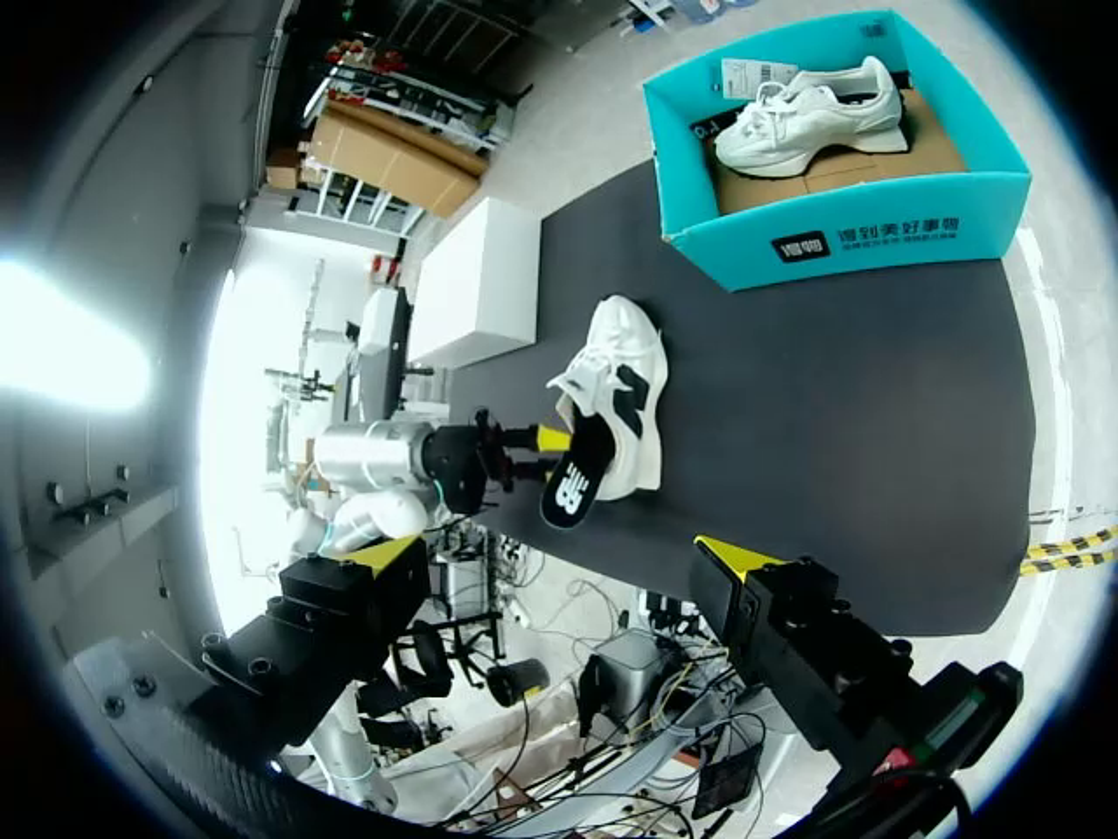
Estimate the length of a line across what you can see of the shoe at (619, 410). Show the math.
True size ≈ 24.6 cm
Edge pixels: (592, 320), (642, 487)
Size in pixels = √((642 − 592)² + (487 − 320)²) = 174 px
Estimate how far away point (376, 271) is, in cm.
428.8
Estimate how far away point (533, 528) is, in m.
0.693
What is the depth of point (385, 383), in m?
1.647
